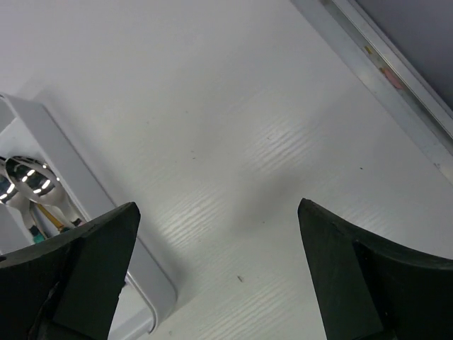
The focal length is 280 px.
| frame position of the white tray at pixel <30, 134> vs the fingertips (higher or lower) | Higher |
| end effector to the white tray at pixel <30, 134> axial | 0.113 meters |
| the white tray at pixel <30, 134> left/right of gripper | Left |
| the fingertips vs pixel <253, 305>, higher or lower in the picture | Higher |
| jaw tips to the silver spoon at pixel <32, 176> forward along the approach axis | 0.090 meters |
